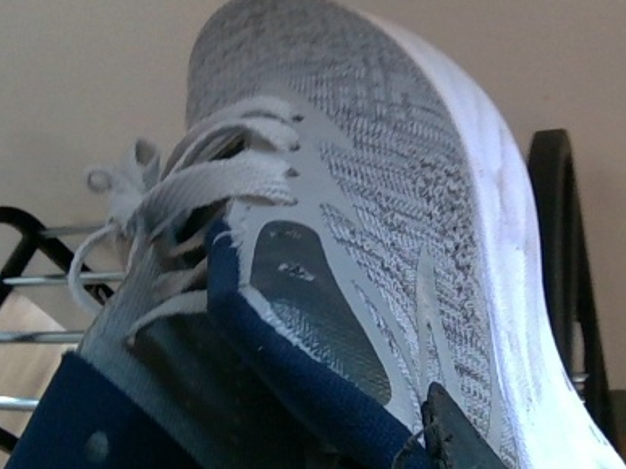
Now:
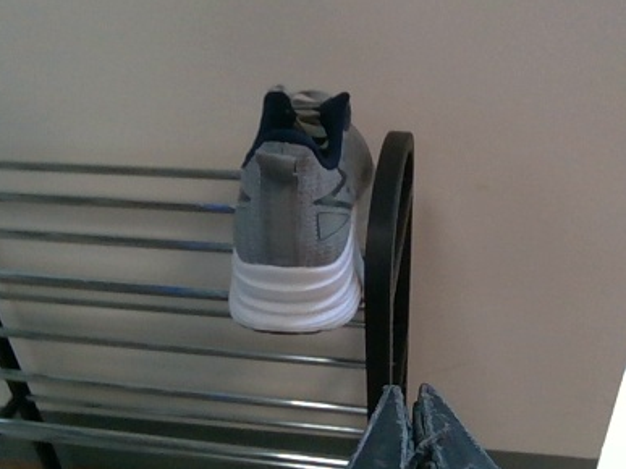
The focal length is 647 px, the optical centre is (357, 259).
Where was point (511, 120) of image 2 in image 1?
out of view
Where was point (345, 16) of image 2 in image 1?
out of view
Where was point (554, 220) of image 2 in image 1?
out of view
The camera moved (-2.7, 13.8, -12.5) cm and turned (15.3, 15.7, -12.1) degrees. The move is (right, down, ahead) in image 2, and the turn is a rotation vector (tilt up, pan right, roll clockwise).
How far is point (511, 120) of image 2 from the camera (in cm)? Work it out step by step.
In image 1: out of view, so can't triangulate
Estimated depth ≈ 54.9 cm
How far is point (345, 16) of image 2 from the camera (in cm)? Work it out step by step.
In image 1: out of view, so can't triangulate
Estimated depth ≈ 51.2 cm
